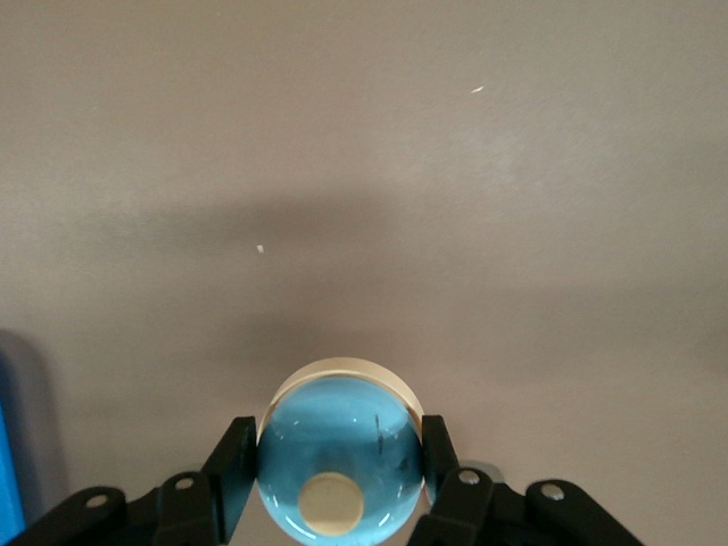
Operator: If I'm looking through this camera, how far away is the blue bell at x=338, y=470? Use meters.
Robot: 0.133 meters.
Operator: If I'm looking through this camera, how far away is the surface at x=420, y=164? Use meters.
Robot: 0.274 meters.
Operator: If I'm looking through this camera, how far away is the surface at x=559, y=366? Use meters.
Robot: 0.291 meters.
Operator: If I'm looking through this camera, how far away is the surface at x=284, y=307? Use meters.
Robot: 0.296 meters.
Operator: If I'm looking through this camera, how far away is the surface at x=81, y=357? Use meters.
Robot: 0.311 meters.
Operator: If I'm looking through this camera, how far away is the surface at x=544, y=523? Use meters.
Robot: 0.098 meters.
